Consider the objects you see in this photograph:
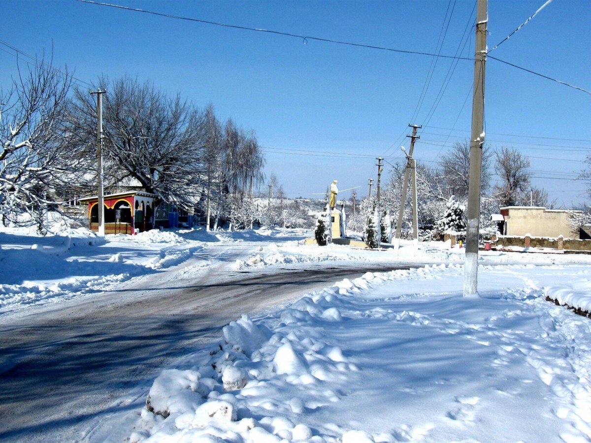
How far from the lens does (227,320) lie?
26.2ft

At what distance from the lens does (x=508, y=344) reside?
592 cm

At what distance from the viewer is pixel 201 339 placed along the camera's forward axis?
262 inches

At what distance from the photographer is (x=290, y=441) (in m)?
3.04

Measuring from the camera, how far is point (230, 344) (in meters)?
5.07

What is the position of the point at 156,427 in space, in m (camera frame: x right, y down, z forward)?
(-1.10, 1.64, 3.58)

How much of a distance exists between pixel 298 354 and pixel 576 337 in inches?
176

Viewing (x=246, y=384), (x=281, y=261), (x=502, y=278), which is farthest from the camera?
(x=281, y=261)

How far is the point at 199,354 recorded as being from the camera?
542 centimetres

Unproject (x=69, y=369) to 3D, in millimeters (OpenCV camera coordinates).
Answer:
(-2614, 1719, 5219)

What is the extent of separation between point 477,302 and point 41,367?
279 inches

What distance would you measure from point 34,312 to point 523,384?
27.3 feet

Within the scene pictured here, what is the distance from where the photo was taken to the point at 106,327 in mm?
7348

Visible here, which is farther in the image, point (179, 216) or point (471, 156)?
point (179, 216)

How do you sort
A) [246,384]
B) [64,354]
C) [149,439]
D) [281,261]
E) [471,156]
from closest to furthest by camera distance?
[149,439]
[246,384]
[64,354]
[471,156]
[281,261]

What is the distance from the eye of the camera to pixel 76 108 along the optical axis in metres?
33.6

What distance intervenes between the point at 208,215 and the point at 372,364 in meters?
42.6

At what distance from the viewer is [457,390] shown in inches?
163

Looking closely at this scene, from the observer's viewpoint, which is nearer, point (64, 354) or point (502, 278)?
point (64, 354)

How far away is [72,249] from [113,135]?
18919 mm

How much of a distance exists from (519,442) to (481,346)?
246 centimetres

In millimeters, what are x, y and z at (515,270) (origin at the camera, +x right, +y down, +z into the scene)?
(9404, 2091, 19234)

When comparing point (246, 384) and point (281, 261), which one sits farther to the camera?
point (281, 261)
